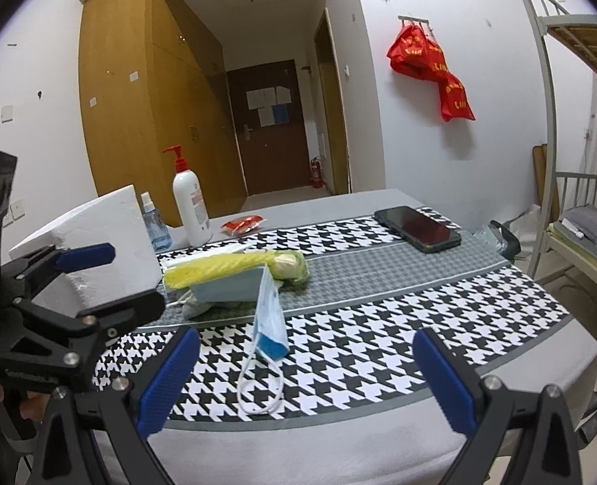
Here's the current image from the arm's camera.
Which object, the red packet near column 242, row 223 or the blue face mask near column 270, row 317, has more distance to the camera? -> the red packet
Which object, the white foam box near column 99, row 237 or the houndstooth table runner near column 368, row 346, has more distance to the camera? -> the white foam box
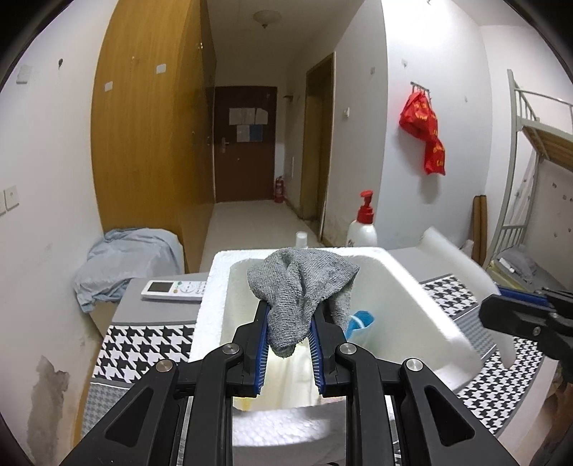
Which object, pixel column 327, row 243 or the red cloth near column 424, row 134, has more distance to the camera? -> pixel column 327, row 243
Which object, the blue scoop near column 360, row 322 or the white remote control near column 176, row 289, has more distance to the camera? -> the white remote control
